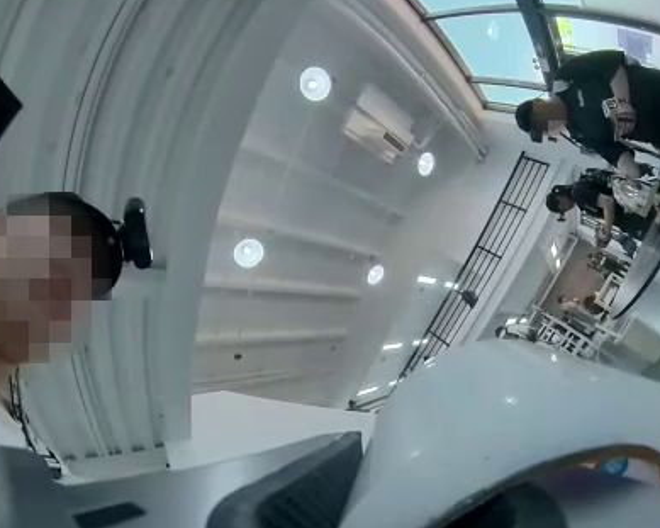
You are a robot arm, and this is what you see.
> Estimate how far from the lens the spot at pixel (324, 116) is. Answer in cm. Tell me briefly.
Along the camera's viewing axis, the spot at pixel (324, 116) is 343 cm out.
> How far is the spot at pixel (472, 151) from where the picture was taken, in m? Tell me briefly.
From where the picture was taken, the spot at pixel (472, 151) is about 4.48 m away.
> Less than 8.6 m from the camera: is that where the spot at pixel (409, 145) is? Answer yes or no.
Yes.
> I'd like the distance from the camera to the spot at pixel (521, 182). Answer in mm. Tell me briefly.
The spot at pixel (521, 182) is at a depth of 3753 mm.
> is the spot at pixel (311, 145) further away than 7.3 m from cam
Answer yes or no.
No.
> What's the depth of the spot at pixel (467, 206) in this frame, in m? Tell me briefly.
From where the picture was taken, the spot at pixel (467, 206) is about 4.58 m away.
